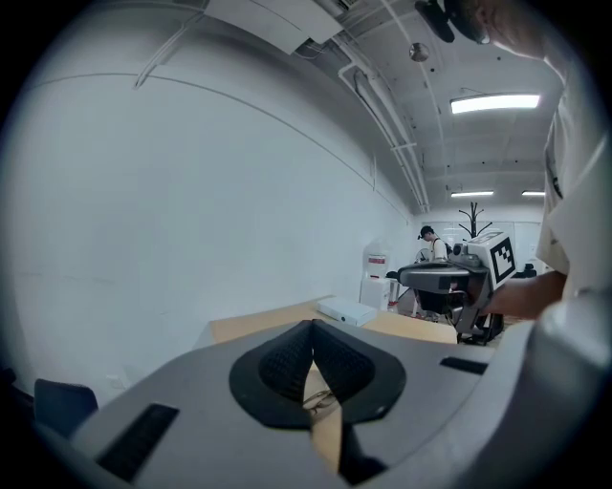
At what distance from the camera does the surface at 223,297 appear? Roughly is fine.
68 centimeters
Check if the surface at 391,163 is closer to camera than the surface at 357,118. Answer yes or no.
no
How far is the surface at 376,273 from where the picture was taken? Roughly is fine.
159 centimeters
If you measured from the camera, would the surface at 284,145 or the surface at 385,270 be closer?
the surface at 284,145
